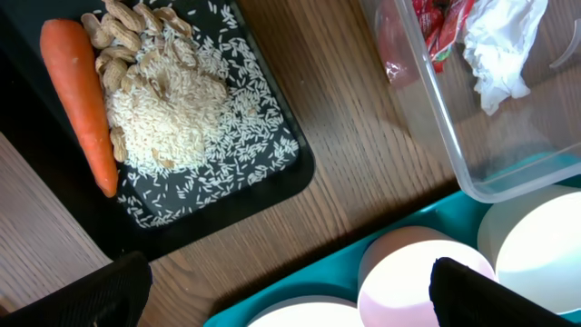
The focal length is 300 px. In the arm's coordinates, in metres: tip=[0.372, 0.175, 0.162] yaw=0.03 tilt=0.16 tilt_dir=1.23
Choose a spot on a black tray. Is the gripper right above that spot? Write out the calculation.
Black tray: at (270, 179)
Spot straight below the gripper: (279, 145)
Error right in the picture ~ -0.007 m
Error up in the picture ~ -0.031 m
Picture right, in the arm's axes = (cos(yaw), sin(yaw)) = (cos(0.03), sin(0.03)) = (1.000, 0.030)
Picture up, in the arm's axes = (-sin(yaw), cos(yaw)) = (-0.030, 1.000)
Move = error right * picture right + error up * picture up = -0.007 * (1.000, 0.030) + (-0.031) * (-0.030, 1.000) = (-0.006, -0.031) m
New position = tip + move = (0.372, 0.175) + (-0.006, -0.031) = (0.366, 0.144) m
Distance to move = sqrt((-0.006)**2 + (-0.031)**2) = 0.032 m
Lined up (within 0.02 m)? 0.032 >= 0.02, so no
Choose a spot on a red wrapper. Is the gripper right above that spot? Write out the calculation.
Red wrapper: at (436, 26)
Spot straight below the gripper: (279, 145)
Error right in the picture ~ 0.111 m
Error up in the picture ~ 0.093 m
Picture right, in the arm's axes = (cos(yaw), sin(yaw)) = (cos(0.03), sin(0.03)) = (1.000, 0.030)
Picture up, in the arm's axes = (-sin(yaw), cos(yaw)) = (-0.030, 1.000)
Move = error right * picture right + error up * picture up = 0.111 * (1.000, 0.030) + 0.093 * (-0.030, 1.000) = (0.108, 0.096) m
New position = tip + move = (0.372, 0.175) + (0.108, 0.096) = (0.480, 0.271) m
Distance to move = sqrt(0.108**2 + 0.096**2) = 0.144 m
Lined up (within 0.02 m)? 0.144 >= 0.02, so no
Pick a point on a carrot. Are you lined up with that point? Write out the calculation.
Carrot: at (82, 100)
Spot straight below the gripper: (279, 145)
Error right in the picture ~ -0.143 m
Error up in the picture ~ 0.039 m
Picture right, in the arm's axes = (cos(yaw), sin(yaw)) = (cos(0.03), sin(0.03)) = (1.000, 0.030)
Picture up, in the arm's axes = (-sin(yaw), cos(yaw)) = (-0.030, 1.000)
Move = error right * picture right + error up * picture up = -0.143 * (1.000, 0.030) + 0.039 * (-0.030, 1.000) = (-0.144, 0.035) m
New position = tip + move = (0.372, 0.175) + (-0.144, 0.035) = (0.228, 0.210) m
Distance to move = sqrt((-0.144)**2 + 0.035**2) = 0.148 m
Lined up (within 0.02 m)? 0.148 >= 0.02, so no
